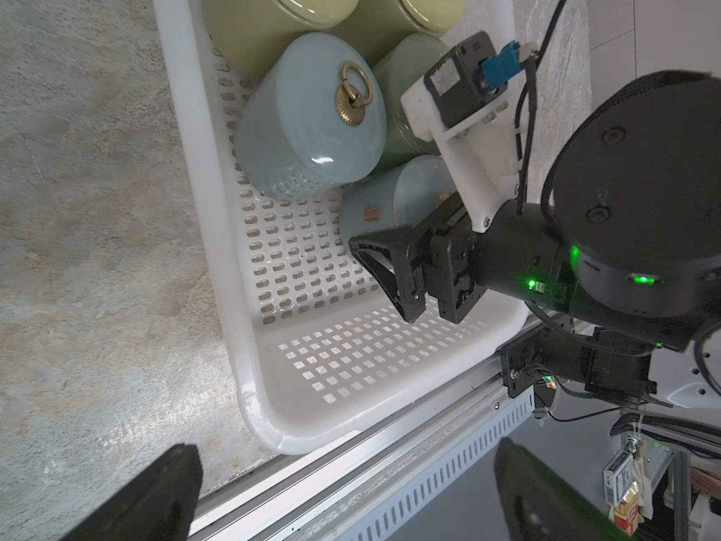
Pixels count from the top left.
how wide would u say the blue ringed canister at pixel 310,114 is
(in inches) A rough figure will do.
3
How long would a straight line from the pale blue tea canister at pixel 392,201 to the blue ringed canister at pixel 310,114 be? (in inches) A rough figure will do.
3
the blue ringed canister at pixel 310,114 or the green canister at pixel 394,94 nearer to camera
blue ringed canister
